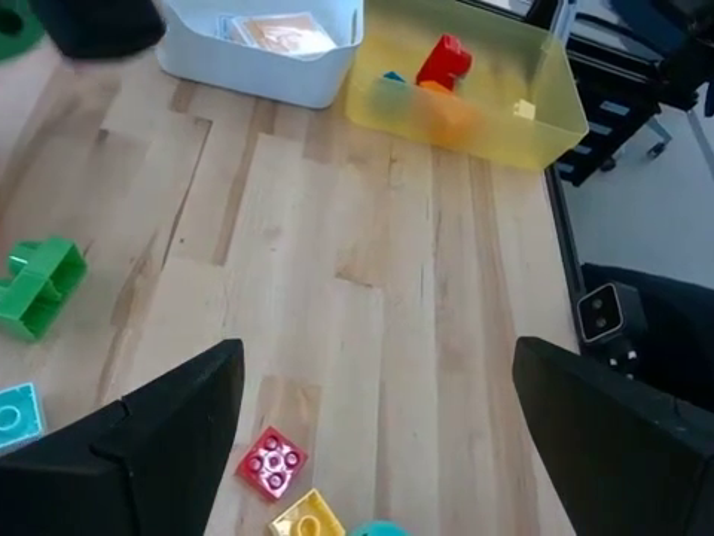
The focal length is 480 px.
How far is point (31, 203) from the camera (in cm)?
36.1
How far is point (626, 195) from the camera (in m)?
2.059
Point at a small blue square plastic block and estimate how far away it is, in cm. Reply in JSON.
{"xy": [6, 422], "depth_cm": 26.7}
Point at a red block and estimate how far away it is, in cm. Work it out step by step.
Location: (271, 463)
Endpoints: (255, 485), (289, 442)
Size in pixels = √((289 − 255)² + (485 − 442)²) = 55 px
Real size ≈ 3.2 cm
Distance from the camera = focal length × real size ÷ size in pixels = 480 × 3.2 ÷ 55 = 27.9 cm
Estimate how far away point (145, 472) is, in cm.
6.4
